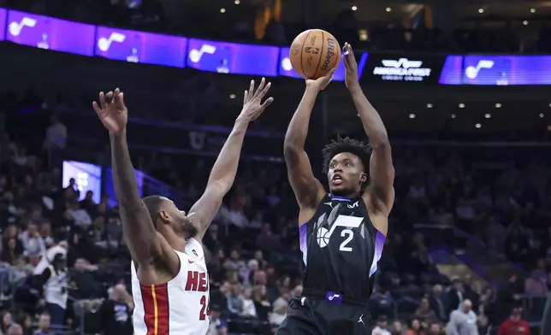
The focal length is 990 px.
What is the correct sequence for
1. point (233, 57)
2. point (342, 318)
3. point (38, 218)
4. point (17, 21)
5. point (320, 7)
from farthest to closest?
point (320, 7)
point (233, 57)
point (17, 21)
point (38, 218)
point (342, 318)

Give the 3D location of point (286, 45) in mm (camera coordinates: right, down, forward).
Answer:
(244, -2777, 22453)

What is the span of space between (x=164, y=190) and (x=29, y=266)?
7.14 metres

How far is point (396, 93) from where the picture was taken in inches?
1011

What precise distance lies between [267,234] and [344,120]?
9.38 metres

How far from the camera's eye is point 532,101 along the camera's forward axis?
86.7 feet

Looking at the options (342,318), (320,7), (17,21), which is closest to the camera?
(342,318)

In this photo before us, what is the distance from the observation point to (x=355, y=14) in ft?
94.0

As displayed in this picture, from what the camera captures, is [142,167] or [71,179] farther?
[142,167]

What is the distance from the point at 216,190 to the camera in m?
6.41

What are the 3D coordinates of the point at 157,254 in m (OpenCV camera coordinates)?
(-0.63, 0.46, 5.22)

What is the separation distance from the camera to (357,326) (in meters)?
5.86

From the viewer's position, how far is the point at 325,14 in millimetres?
28266

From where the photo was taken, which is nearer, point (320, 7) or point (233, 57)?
point (233, 57)

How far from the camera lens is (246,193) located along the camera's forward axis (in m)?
21.2

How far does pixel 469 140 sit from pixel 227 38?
7778mm

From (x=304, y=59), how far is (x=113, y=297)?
692cm

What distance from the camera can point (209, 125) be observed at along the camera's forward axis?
24.2m

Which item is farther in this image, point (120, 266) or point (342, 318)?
point (120, 266)

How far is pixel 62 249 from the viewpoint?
13211mm

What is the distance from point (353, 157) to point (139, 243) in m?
1.74

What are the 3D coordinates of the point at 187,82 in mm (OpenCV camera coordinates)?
(-2127, -2064, 23906)

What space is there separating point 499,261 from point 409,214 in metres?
2.30
